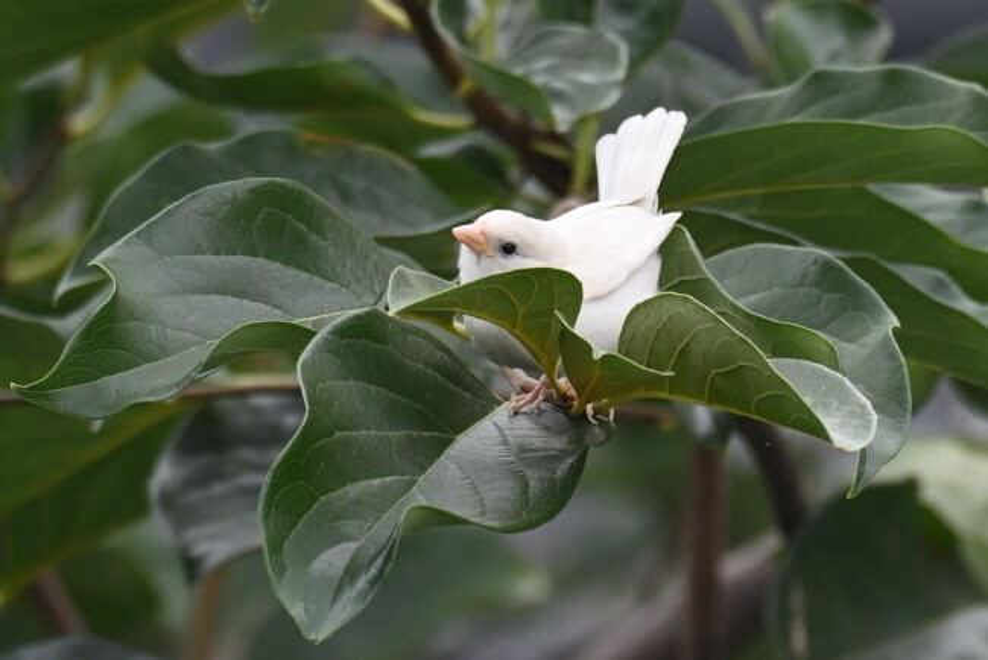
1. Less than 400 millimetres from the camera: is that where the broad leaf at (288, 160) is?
No
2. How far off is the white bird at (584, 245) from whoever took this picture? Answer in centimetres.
75.1 centimetres from the camera.
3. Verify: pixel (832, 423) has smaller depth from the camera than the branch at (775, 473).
Yes
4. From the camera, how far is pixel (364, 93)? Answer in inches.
About 39.7 inches.
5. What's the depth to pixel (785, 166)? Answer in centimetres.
83.2 centimetres.
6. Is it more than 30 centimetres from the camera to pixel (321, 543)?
Yes
